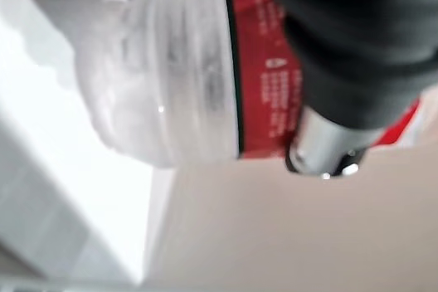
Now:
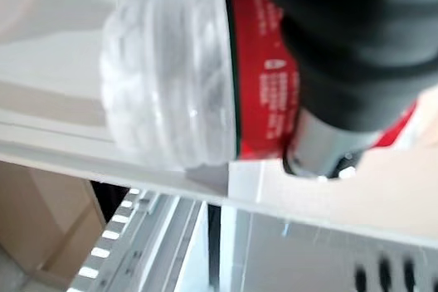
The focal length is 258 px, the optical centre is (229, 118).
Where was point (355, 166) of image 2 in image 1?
on the gripper
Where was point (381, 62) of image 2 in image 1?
on the gripper
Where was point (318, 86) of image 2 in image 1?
on the gripper
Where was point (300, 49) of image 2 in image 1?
on the gripper
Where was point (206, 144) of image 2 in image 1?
moved
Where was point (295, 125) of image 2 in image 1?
on the gripper
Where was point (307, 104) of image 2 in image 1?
on the gripper
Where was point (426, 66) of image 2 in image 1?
on the gripper
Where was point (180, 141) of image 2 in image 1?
moved
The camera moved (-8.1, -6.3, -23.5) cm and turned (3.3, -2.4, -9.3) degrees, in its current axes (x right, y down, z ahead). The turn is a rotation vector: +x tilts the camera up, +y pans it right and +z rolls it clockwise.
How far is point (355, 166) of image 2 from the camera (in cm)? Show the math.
Same point in image 1: it moves with the camera, so can't triangulate
Depth: about 8.8 cm
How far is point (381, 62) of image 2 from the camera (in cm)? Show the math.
Same point in image 1: it moves with the camera, so can't triangulate
Depth: about 5.3 cm
